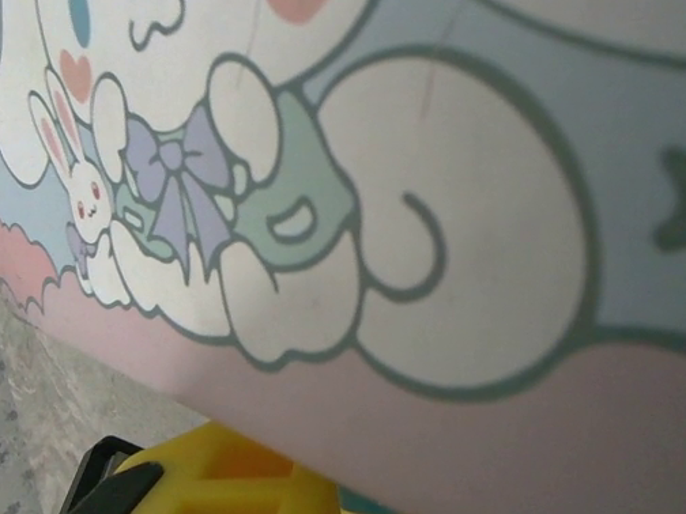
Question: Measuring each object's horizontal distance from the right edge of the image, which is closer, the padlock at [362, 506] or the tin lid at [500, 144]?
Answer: the tin lid

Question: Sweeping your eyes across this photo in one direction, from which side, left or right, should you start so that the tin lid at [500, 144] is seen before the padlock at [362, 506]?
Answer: right

